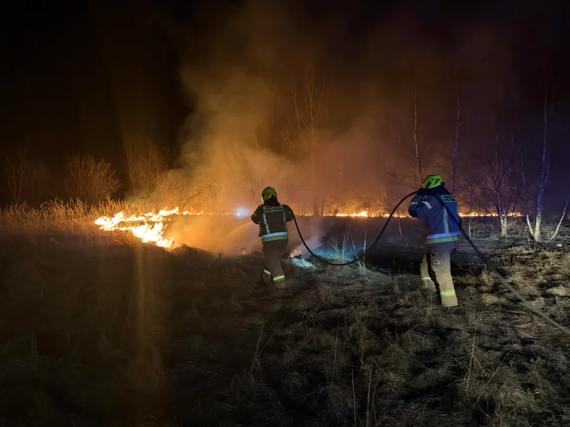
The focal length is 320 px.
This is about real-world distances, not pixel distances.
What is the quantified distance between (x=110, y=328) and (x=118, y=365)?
720 mm

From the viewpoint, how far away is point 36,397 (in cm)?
245

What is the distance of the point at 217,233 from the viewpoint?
46.6 ft

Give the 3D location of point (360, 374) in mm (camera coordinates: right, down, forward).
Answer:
(679, 1457, 2904)

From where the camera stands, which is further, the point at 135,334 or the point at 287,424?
the point at 135,334

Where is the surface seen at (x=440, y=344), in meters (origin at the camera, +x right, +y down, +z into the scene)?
(1.61, 1.36, 3.34)

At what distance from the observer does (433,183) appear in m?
4.72

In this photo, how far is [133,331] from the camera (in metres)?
3.76

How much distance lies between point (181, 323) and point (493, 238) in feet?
28.0

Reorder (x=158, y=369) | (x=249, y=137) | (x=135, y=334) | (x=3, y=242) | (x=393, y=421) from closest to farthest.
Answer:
1. (x=393, y=421)
2. (x=158, y=369)
3. (x=135, y=334)
4. (x=3, y=242)
5. (x=249, y=137)

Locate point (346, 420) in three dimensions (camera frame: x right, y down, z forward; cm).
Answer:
(45, 153, 237)

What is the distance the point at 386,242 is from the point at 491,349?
23.0 ft

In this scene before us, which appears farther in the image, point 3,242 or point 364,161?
point 364,161

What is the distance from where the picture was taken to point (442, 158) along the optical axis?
1758 centimetres

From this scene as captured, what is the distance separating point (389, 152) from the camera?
18.2 meters

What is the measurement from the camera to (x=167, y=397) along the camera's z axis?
8.85ft

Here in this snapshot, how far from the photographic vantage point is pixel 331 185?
1839 cm

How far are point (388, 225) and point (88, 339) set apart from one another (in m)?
10.4

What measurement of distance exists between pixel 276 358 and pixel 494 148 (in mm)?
13225

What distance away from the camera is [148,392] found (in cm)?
275

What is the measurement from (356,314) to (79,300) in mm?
3663

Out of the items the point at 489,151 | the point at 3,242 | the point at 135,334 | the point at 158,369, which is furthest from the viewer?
the point at 489,151

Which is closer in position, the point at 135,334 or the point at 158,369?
the point at 158,369
